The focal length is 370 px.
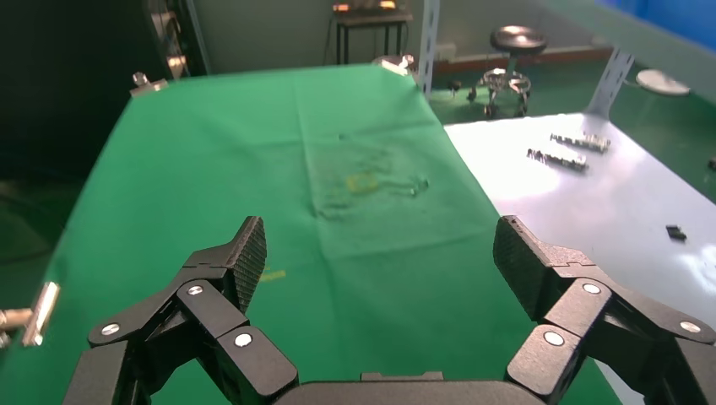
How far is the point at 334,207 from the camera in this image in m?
0.52

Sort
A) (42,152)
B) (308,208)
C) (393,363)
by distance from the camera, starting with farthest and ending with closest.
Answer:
(42,152)
(308,208)
(393,363)

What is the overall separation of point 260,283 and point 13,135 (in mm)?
1976

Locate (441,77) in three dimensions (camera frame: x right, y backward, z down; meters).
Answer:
(0.602, -2.741, -0.966)

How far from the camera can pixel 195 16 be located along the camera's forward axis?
202.0 centimetres

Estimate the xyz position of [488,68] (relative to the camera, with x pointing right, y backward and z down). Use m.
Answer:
(0.976, -2.795, -1.052)

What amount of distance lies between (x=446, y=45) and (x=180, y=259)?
263.5 cm

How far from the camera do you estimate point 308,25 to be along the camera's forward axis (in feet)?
7.43

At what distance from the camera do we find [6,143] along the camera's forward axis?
1690 mm

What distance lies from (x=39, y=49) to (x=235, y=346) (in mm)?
1990

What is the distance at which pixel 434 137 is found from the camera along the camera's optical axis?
64.0 cm

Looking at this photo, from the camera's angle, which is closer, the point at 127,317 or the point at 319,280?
the point at 127,317

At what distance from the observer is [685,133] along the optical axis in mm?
2157

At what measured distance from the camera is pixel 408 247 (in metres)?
0.47

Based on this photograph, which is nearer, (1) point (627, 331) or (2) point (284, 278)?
(1) point (627, 331)

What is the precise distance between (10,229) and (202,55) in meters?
1.29

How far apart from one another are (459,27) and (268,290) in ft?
8.76

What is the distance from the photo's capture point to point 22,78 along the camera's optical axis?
152.3 centimetres

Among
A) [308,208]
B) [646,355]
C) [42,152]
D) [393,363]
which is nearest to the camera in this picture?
[646,355]

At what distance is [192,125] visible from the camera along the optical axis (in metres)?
0.67

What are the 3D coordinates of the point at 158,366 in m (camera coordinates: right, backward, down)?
(-0.052, -0.094, 0.041)

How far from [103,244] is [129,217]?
0.05 metres

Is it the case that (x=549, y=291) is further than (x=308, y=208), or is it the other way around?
(x=308, y=208)
